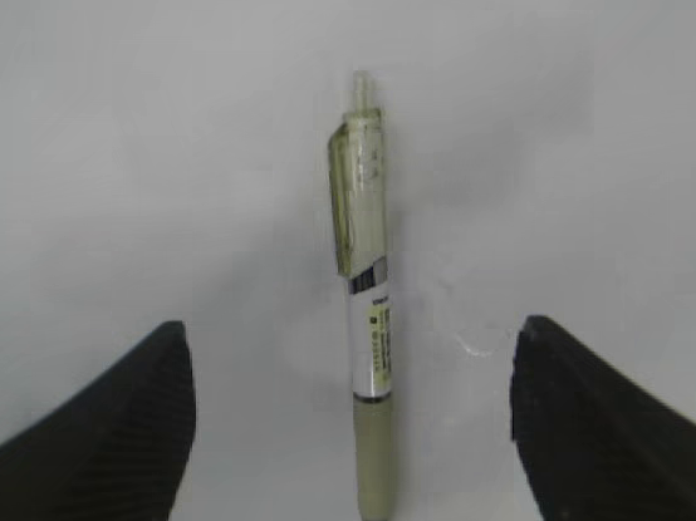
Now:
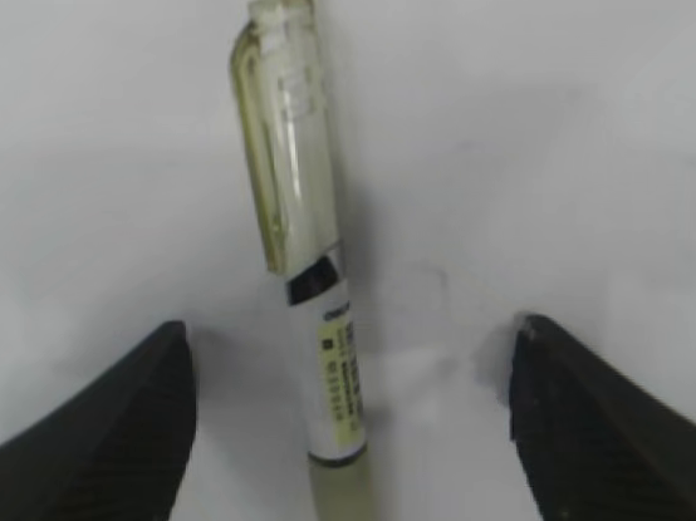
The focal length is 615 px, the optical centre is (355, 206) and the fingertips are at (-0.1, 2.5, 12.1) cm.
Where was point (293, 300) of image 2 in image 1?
[353, 291]
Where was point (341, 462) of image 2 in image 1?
[374, 400]
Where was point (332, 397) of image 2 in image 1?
[373, 355]
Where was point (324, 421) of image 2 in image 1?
[367, 370]
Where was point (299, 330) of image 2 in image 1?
[356, 310]
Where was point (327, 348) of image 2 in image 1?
[372, 322]
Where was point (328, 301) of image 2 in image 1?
[375, 293]
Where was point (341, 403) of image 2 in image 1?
[378, 360]
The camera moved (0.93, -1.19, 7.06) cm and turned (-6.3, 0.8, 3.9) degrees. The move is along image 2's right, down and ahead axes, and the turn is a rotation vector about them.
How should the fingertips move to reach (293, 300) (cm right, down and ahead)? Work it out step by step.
In image 1: (353, 291)
Lens distortion: small
Corrected for the turn = (353, 291) rotated by (6.3, -0.8, -3.9) degrees = (348, 223)
Shift in y = 223 - 300 = -77 px
Pixels from centre = 223 - 206 = 17 px
Depth = (focal length * move down - pixels from centre * move ahead) / shift = (615 * (-1.19) - 17 * 7.06) / (-77) = (-731.85 - 120.02) / (-77) = -851.87 / (-77) = 11.1 cm
Right of the camera = (x - centre x) * depth / focal length = (293 - 355) * 11.1 / 615 = -1.1 cm
Down from the camera = (y - centre y) * depth / focal length = (300 - 206) * 11.1 / 615 = 1.7 cm
Offset = (right, down, depth) - fingertips = (-1.1, 1.7, 11.1) - (-0.1, 2.5, 12.1) = (-1.0, -0.8, -1.0) cm
Between the fingers? maybe
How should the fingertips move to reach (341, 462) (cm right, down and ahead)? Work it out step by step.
In image 1: (374, 400)
Lens distortion: small
Corrected for the turn = (374, 400) rotated by (6.3, -0.8, -3.9) degrees = (376, 326)
Shift in y = 326 - 462 = -136 px
Pixels from centre = 326 - 206 = 120 px
Depth = (focal length * move down - pixels from centre * move ahead) / shift = (615 * (-1.19) - 120 * 7.06) / (-136) = (-731.85 - 847.2) / (-136) = -1579.05 / (-136) = 11.6 cm
Right of the camera = (x - centre x) * depth / focal length = (341 - 355) * 11.6 / 615 = -0.3 cm
Down from the camera = (y - centre y) * depth / focal length = (462 - 206) * 11.6 / 615 = 4.8 cm
Offset = (right, down, depth) - fingertips = (-0.3, 4.8, 11.6) - (-0.1, 2.5, 12.1) = (-0.2, 2.3, -0.5) cm
Between the fingers? no
